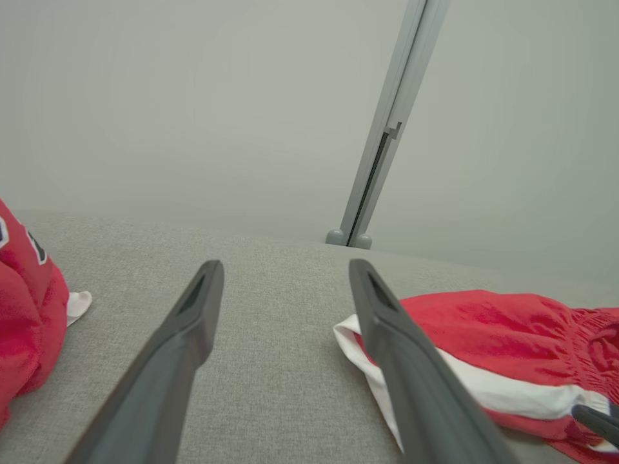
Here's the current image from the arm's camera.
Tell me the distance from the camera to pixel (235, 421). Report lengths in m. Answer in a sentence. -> The range from the camera to pixel (235, 421) is 0.184 m.
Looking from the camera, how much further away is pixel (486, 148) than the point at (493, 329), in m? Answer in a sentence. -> The camera's distance to pixel (486, 148) is greater than its distance to the point at (493, 329) by 0.452 m.
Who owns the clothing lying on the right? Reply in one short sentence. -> The photo can't tell me who owns it.
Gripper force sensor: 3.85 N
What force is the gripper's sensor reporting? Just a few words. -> 3.85 N
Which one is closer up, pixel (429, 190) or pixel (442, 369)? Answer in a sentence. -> Of pixel (429, 190) and pixel (442, 369), nearest the camera position is pixel (442, 369).
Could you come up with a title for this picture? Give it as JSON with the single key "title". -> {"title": "Gripper Reaching Between Two Pieces of Cloth"}
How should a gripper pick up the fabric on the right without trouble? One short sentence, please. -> Pinch a raised fold gently and lift slowly so the cloth doesn't snag or slip.
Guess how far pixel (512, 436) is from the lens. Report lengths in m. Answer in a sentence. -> Measured from the camera, pixel (512, 436) is 0.215 m away.
